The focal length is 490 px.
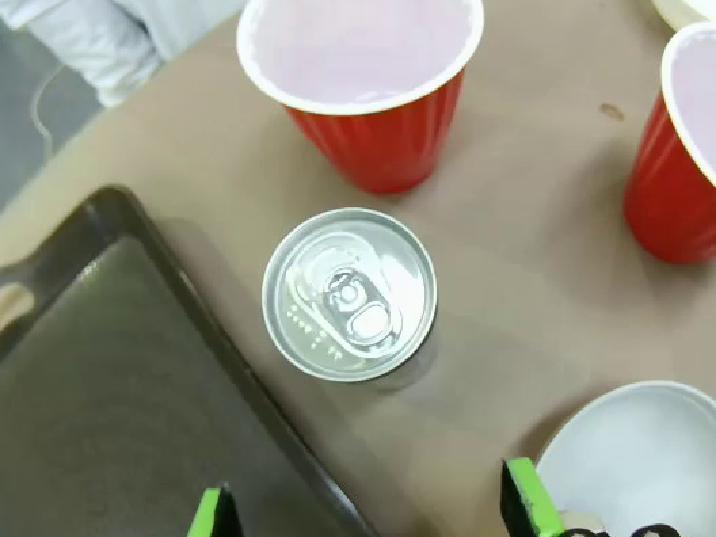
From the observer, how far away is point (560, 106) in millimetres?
290

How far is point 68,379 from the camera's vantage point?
0.24m

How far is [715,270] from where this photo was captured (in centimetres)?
25.9

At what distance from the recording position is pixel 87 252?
262mm

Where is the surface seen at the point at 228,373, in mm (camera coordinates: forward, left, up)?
(239, 66, -53)

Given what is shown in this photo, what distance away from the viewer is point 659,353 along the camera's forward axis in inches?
9.69

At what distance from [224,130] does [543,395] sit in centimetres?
23.8

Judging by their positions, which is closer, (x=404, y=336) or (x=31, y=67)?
(x=404, y=336)

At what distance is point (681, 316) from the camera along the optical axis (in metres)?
0.25

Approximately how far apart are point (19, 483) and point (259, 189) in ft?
0.75

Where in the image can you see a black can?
[349,296]

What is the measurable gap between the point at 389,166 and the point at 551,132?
0.12 m

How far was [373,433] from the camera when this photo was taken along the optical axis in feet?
0.78

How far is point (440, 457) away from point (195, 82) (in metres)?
0.27

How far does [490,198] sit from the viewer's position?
272 millimetres

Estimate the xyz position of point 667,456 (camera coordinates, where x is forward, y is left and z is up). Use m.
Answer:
(0.191, -0.150, -0.087)

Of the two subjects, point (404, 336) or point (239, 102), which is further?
point (239, 102)
